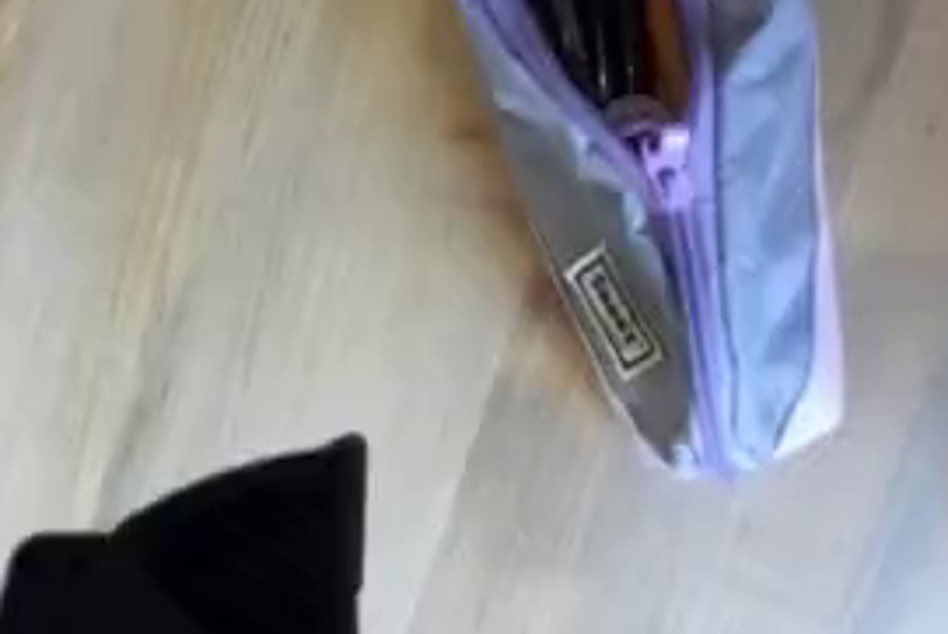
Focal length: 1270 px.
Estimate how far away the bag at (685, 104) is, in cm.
36.6
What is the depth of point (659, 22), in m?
0.381
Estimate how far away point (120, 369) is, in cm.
50.7
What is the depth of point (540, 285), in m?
0.457
